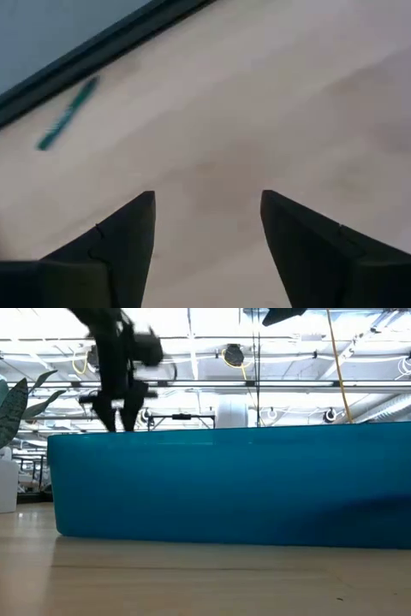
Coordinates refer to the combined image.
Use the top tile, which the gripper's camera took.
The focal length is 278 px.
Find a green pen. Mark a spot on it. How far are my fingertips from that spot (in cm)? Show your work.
Where the fingertips would meet: pixel (210, 204), depth ≈ 11.0 cm
Green pen: pixel (67, 114), depth ≈ 26.5 cm
Ahead = object depth - fingertip depth = 26.5 - 11.0 = 15.5 cm
Right of the fingertips ≈ -12.2 cm
Down from the fingertips ≈ -6.0 cm
Total distance = sqrt(ahead^2 + right^2 + down^2) = sqrt(15.5^2 + (-12.2)^2 + (-6.0)^2) = 20.6 cm
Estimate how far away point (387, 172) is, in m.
0.241
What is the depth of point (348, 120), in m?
0.243
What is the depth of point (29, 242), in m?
0.272
